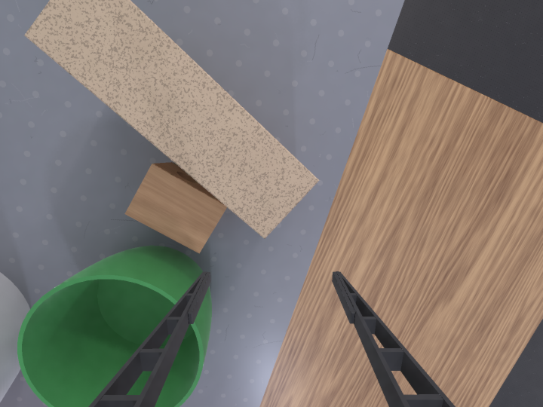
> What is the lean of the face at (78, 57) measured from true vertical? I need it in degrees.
90
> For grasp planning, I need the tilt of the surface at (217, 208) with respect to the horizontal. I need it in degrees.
0
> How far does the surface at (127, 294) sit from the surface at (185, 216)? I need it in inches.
4.8
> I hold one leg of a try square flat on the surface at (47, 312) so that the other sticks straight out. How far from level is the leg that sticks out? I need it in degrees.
1
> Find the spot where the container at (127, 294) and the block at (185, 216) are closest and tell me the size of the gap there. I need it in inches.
0.8
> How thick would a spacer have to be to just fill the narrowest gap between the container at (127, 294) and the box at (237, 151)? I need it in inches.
3.0
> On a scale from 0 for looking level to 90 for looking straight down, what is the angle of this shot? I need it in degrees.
79
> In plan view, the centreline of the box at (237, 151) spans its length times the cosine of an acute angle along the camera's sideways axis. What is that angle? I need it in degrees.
42
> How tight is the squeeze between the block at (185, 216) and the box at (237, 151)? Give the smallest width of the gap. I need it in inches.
0.4
